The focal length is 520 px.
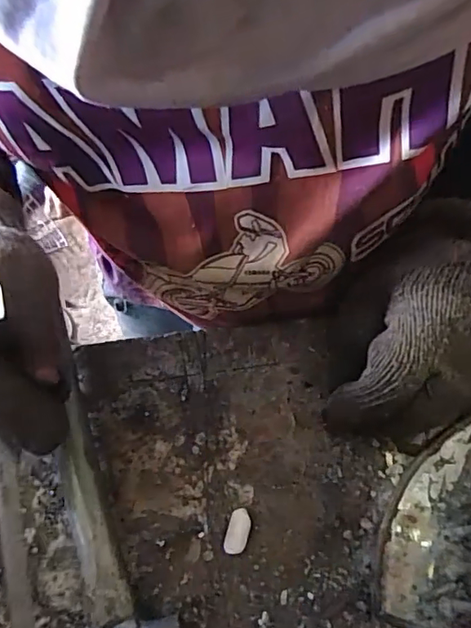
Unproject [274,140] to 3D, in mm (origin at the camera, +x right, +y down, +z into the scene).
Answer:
(16, -79, 253)

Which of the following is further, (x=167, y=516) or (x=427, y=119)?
(x=167, y=516)

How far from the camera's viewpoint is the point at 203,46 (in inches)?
7.14

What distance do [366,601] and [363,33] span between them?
0.849 ft

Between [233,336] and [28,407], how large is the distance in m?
0.158

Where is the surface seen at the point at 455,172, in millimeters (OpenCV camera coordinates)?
(119, -76, 312)

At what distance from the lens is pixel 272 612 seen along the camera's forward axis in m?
0.269

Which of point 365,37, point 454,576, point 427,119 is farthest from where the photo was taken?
point 454,576

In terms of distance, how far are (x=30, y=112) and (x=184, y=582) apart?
25.4 cm

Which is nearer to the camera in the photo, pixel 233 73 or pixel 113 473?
pixel 233 73

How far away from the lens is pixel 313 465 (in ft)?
1.005

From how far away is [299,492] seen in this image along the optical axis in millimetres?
299

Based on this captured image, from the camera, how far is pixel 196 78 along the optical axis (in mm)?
187

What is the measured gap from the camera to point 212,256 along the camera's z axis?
297 mm

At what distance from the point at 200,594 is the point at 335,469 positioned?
0.344 feet

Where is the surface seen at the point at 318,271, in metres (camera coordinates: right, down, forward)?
(0.046, -0.023, 0.308)

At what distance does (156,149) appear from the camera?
268mm

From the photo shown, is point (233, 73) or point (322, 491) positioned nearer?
point (233, 73)

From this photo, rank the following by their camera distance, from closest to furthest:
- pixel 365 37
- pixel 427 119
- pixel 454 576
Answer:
pixel 365 37, pixel 427 119, pixel 454 576

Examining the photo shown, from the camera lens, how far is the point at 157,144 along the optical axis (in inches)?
10.42

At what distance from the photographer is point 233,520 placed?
283 millimetres

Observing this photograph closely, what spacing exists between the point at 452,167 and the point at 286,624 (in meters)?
0.264

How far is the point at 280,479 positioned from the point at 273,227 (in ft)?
0.473
